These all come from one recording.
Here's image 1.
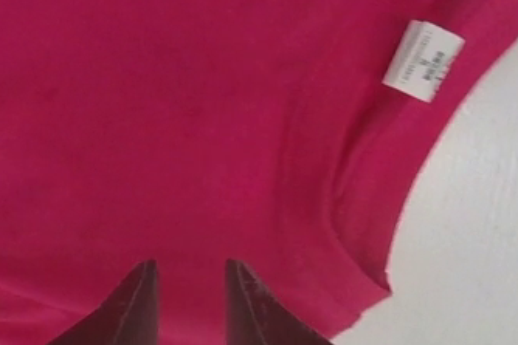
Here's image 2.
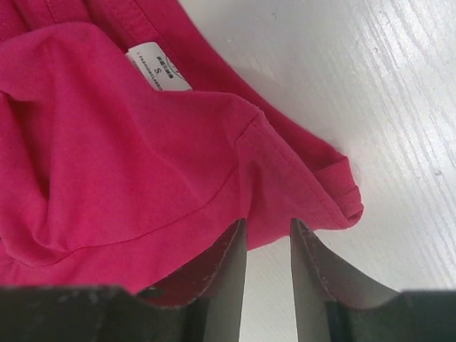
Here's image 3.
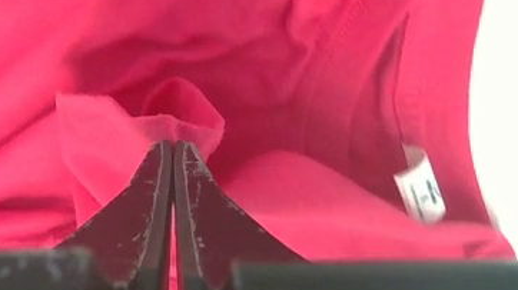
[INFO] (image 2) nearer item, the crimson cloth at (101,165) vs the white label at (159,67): The white label
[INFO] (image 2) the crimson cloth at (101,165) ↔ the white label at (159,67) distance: 0.068 metres
